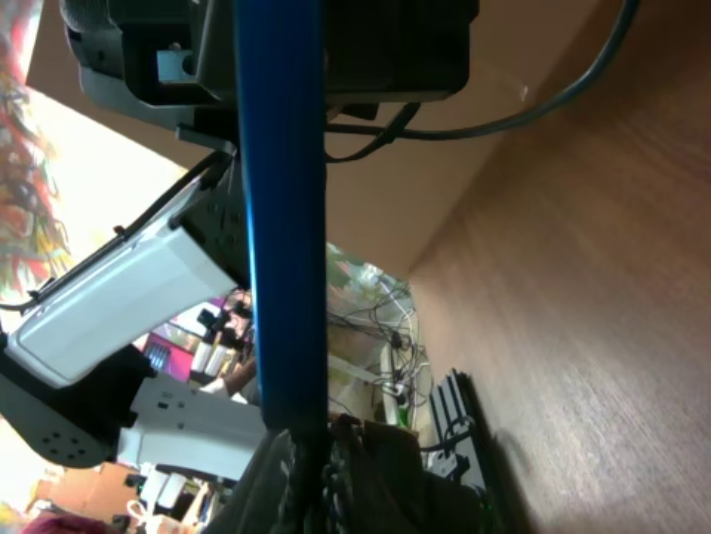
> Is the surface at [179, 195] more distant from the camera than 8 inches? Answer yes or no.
Yes
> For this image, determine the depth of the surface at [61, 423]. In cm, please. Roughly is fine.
Around 34 centimeters
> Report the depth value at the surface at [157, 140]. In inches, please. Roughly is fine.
Around 31 inches
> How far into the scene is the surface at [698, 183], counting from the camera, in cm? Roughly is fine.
Around 45 centimeters
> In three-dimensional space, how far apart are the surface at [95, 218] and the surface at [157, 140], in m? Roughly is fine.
Around 2.03 meters
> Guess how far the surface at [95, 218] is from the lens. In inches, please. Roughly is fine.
Around 99 inches
